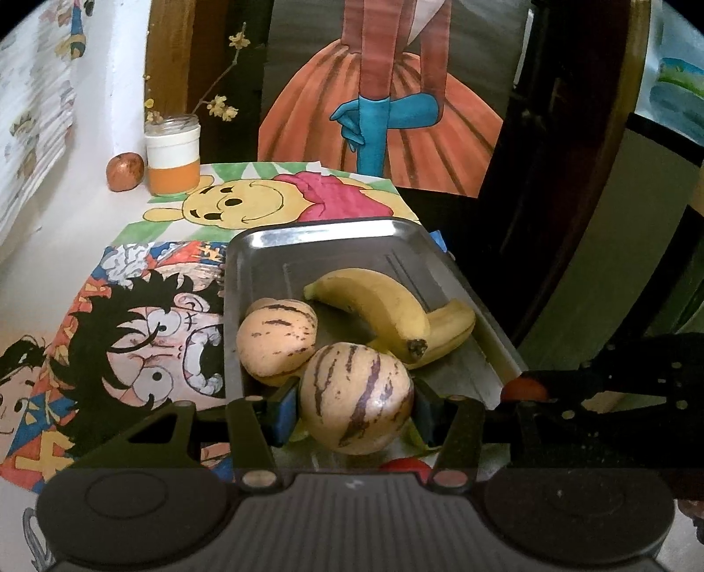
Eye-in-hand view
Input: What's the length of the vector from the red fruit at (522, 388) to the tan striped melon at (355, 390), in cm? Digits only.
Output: 11.5
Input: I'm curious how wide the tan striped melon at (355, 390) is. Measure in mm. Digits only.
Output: 47
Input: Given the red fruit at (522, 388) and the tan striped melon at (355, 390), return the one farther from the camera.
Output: red fruit
